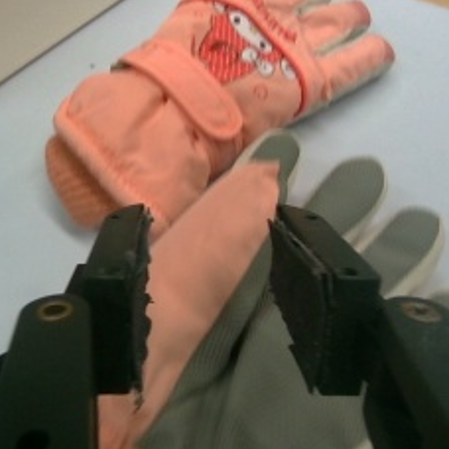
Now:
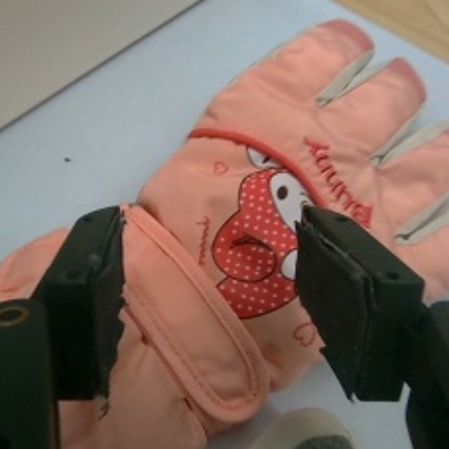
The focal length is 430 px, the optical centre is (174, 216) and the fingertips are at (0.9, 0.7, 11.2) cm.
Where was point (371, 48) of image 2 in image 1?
out of view
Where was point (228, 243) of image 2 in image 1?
[208, 47]
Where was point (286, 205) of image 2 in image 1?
[240, 26]
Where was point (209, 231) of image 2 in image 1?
[196, 41]
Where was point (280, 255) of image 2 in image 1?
[240, 50]
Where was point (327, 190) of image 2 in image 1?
[266, 23]
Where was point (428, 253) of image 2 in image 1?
[336, 60]
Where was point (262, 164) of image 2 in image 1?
[224, 10]
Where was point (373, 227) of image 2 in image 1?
[298, 44]
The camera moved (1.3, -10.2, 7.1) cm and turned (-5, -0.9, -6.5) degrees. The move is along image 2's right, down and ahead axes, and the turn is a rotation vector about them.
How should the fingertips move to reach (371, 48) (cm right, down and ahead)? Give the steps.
Same point in image 1: out of view, so can't triangulate
Estimated depth ≈ 16.9 cm
Right of the camera = (x − centre x) × depth ÷ focal length = (371 − 174) × 16.9 ÷ 430 = 7.7 cm
Down from the camera = (y − centre y) × depth ÷ focal length = (48 − 216) × 16.9 ÷ 430 = -6.6 cm
Offset = (right, down, depth) − fingertips = (7.7, -6.6, 16.9) − (0.9, 0.7, 11.2) = (6.8, -7.3, 5.7) cm
Is that point where the fingertips would close? no
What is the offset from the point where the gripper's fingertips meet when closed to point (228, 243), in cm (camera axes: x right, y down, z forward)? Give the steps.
Same point in image 1: (208, 47)
Lens distortion: small
With the camera's turn undone = (208, 47) rotated by (5, 0.9, 6.5) degrees = (238, 7)
Disparity in y = 7 − 243 = -236 px
Pixels from centre = 7 − 216 = -209 px
Depth = (focal length × move down − pixels from centre × move ahead) ÷ disparity = (430 × (-10.2) − (-209) × 7.1) ÷ (-236) = (-4386 − (-1483.9)) ÷ (-236) = -2902.1 ÷ (-236) = 12.3 cm
Right of the camera = (x − centre x) × depth ÷ focal length = (228 − 174) × 12.3 ÷ 430 = 1.5 cm
Down from the camera = (y − centre y) × depth ÷ focal length = (243 − 216) × 12.3 ÷ 430 = 0.8 cm
Offset = (right, down, depth) − fingertips = (1.5, 0.8, 12.3) − (0.9, 0.7, 11.2) = (0.6, 0.1, 1.1) cm
Is that point where the fingertips would close? maybe
